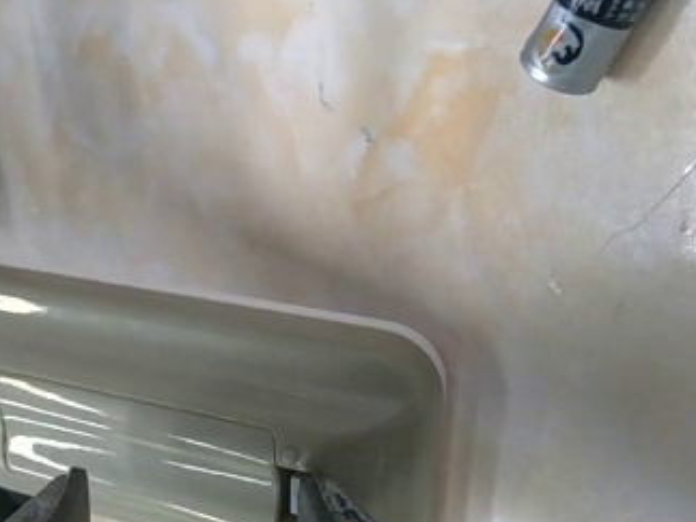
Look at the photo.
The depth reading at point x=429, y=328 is 15 centimetres.
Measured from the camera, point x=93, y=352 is 15 centimetres away.
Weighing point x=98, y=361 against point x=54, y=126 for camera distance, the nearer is point x=98, y=361.
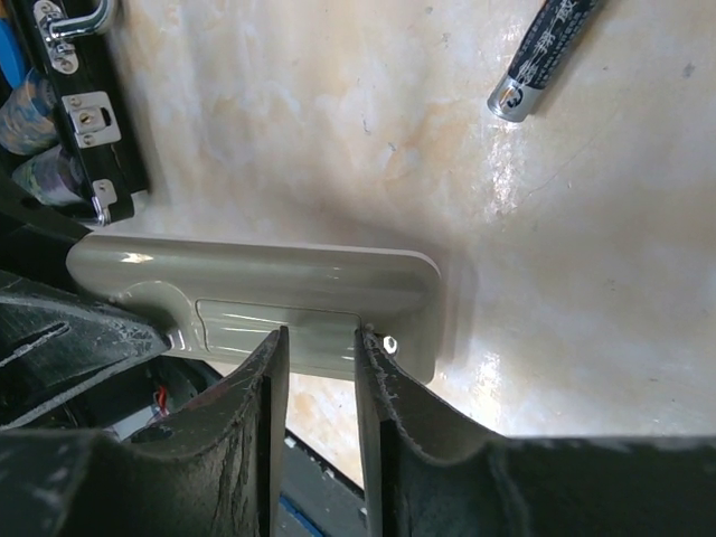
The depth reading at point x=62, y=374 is 18 centimetres.
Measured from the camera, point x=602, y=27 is 10 centimetres away.
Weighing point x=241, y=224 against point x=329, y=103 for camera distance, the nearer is point x=329, y=103.
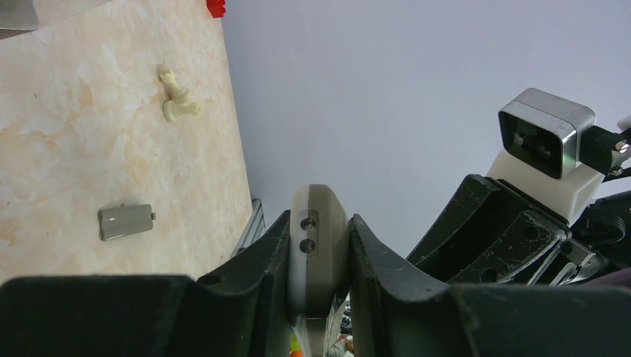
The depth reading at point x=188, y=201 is 40 centimetres.
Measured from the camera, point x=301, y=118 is 72 centimetres away.
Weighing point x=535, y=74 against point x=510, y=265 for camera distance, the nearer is point x=510, y=265.
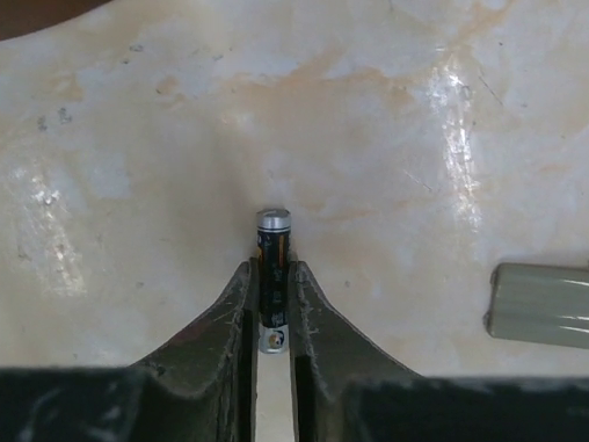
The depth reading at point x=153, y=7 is 13 centimetres.
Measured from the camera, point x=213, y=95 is 14 centimetres away.
